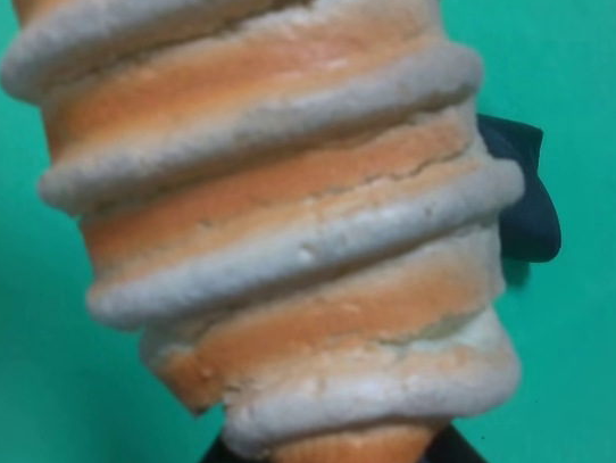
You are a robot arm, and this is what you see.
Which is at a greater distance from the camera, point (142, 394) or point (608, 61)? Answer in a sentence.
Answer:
Point (608, 61) is the more distant one.
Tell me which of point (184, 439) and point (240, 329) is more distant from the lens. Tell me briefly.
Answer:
Farther: point (184, 439)
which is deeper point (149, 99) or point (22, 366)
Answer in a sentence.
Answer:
Point (22, 366) is further.
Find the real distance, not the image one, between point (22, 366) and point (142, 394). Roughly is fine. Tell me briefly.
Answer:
Just about 0.05 metres.
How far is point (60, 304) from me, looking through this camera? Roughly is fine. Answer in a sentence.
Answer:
Its depth is about 0.31 metres.
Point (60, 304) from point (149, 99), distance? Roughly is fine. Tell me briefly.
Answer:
Somewhere around 0.25 metres.
